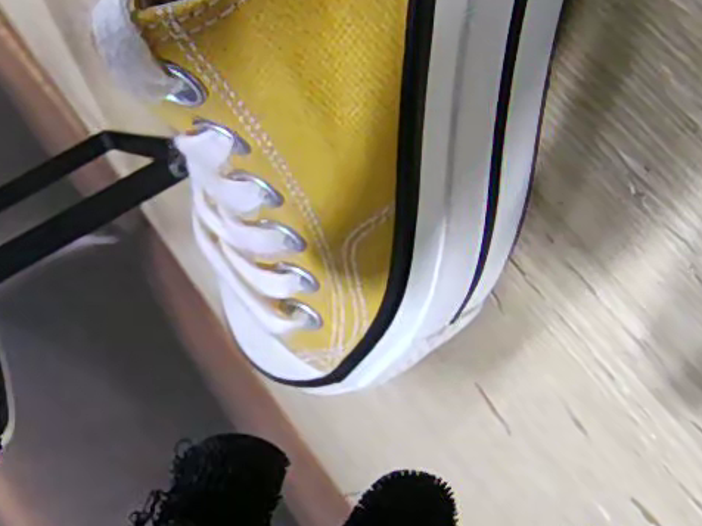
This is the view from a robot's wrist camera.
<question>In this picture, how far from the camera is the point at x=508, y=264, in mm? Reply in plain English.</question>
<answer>From where the picture was taken, the point at x=508, y=264 is about 197 mm away.</answer>
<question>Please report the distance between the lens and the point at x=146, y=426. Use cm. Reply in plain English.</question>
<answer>From the viewpoint of this photo, the point at x=146, y=426 is 51.0 cm away.</answer>
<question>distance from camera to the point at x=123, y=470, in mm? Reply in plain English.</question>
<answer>From where the picture was taken, the point at x=123, y=470 is about 492 mm away.</answer>
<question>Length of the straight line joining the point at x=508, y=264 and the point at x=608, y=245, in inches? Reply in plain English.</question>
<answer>Taking depth into account, the point at x=508, y=264 and the point at x=608, y=245 are 1.4 in apart.</answer>
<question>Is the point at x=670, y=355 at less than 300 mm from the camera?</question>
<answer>yes</answer>
